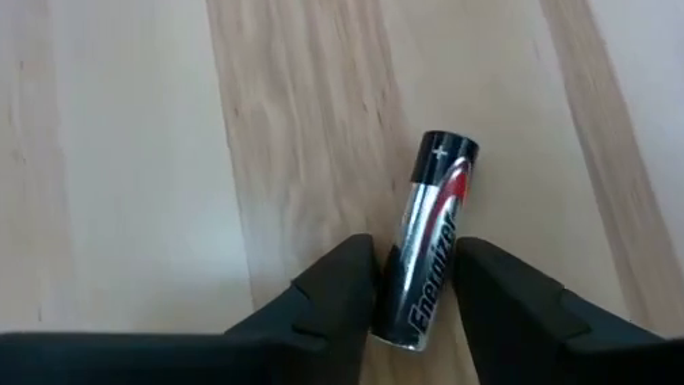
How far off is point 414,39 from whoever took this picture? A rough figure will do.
It's about 10 cm away.
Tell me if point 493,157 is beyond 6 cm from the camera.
Yes
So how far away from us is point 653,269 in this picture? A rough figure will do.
It's 9 cm away.
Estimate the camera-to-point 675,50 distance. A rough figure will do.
That's 9 cm.
